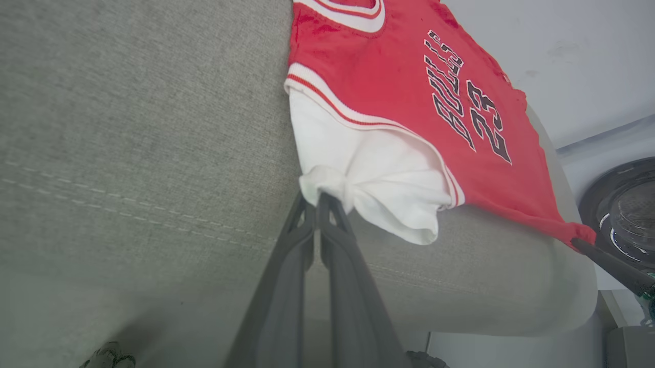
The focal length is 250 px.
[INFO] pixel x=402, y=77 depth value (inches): 9.0
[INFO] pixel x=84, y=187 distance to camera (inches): 4.1
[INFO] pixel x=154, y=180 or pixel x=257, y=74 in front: pixel x=154, y=180
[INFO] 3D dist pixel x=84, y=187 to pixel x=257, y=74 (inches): 4.2
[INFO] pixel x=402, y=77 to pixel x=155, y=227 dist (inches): 8.7
